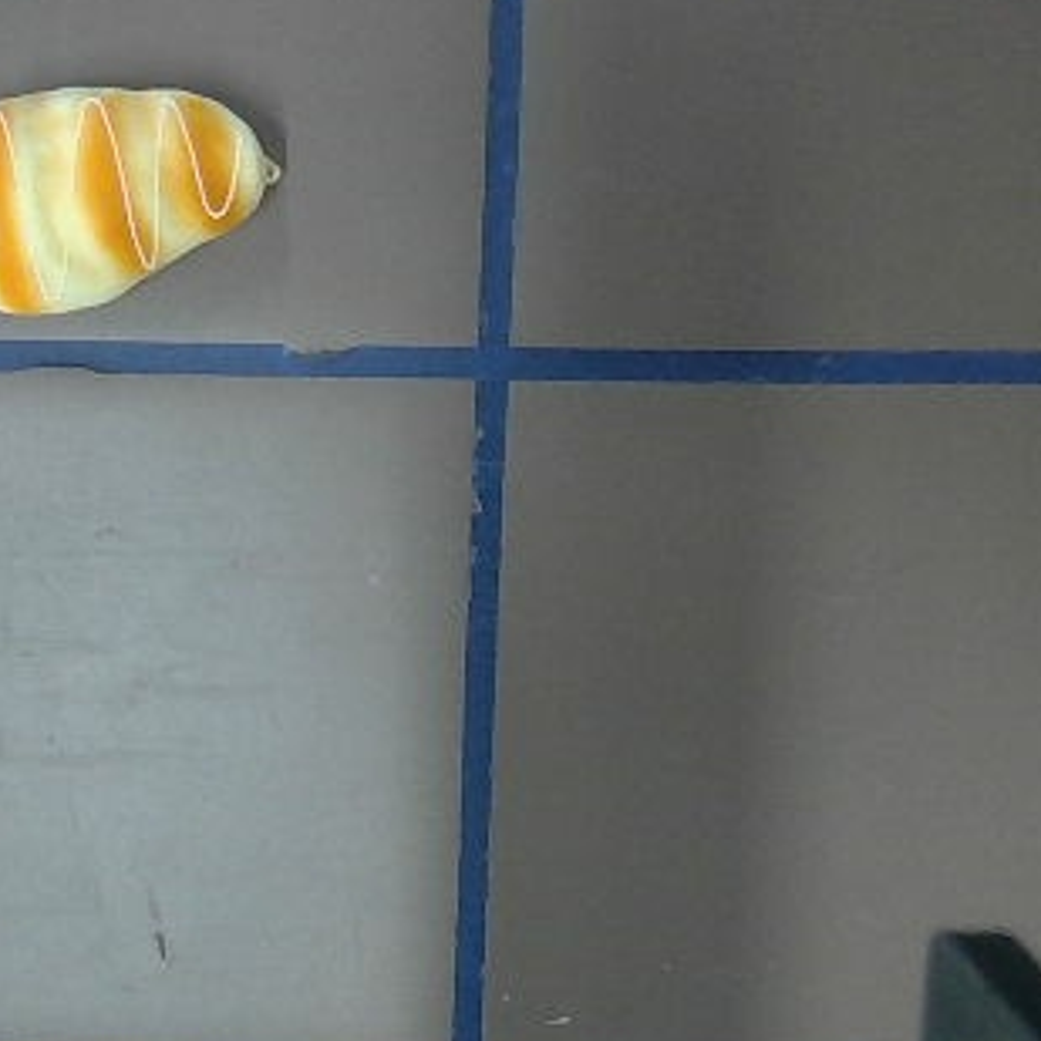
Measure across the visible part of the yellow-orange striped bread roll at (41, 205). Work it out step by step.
Real size ~ 6.0 cm
Endpoints: (23, 96), (59, 312)
Size in the image = sqrt((59 - 23)**2 + (312 - 96)**2) = 219 px
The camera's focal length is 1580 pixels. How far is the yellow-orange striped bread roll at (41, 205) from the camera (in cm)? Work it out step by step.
Distance from the camera = focal length * real size / size in the image = 1580 * 6.0 / 219 = 43.3 cm
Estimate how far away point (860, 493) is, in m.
0.487
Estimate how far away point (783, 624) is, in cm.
49.7
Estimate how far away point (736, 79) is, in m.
0.461
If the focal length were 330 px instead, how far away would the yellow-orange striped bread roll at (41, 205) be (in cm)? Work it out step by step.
Distance from the camera = focal length * real size / size in the image = 330 * 6.0 / 219 = 9.0 cm
